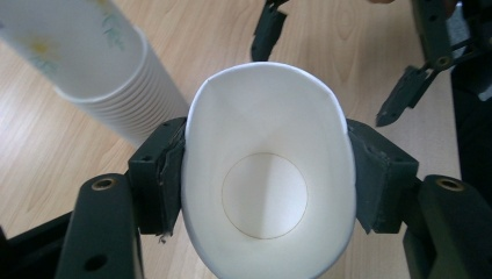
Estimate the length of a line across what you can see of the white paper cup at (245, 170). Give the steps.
Real span ≈ 6.1 cm
Edge pixels: (183, 170), (354, 170)
Span in the image = 354 - 183 = 171 px
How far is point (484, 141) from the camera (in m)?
0.27
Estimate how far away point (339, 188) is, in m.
0.10
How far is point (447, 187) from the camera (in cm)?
6.6
